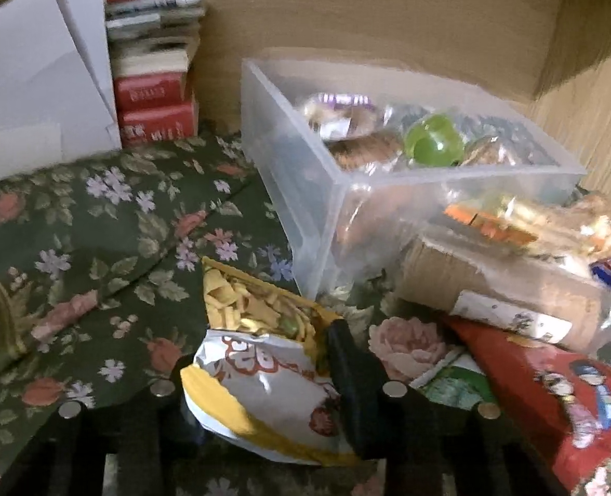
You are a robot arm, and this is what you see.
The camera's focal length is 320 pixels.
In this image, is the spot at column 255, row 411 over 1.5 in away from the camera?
Yes
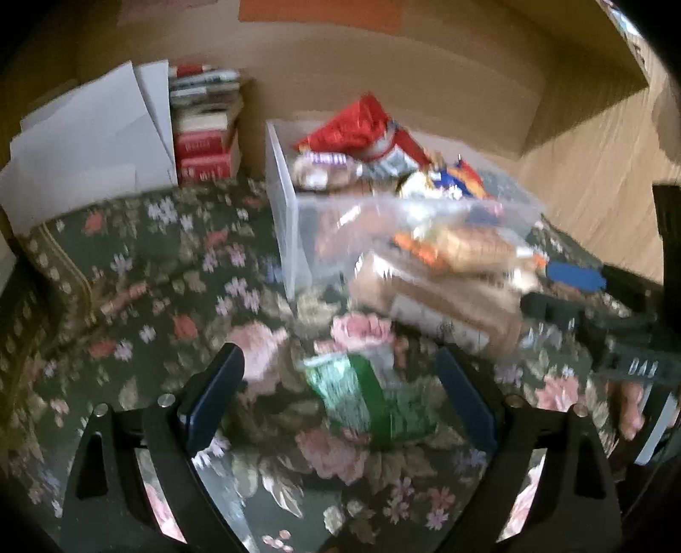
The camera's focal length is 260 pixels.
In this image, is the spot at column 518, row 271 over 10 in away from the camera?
No
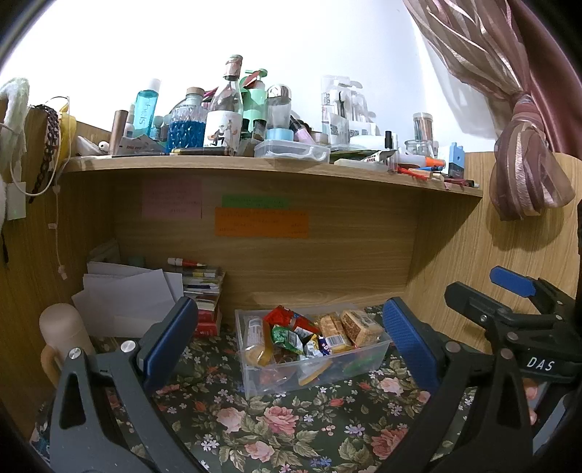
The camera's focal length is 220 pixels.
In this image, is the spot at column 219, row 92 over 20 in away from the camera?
No
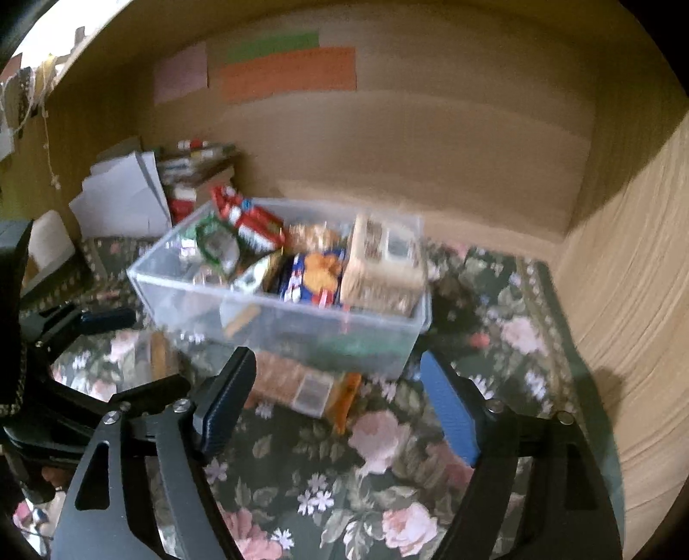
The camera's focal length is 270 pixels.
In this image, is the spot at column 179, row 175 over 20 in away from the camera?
No
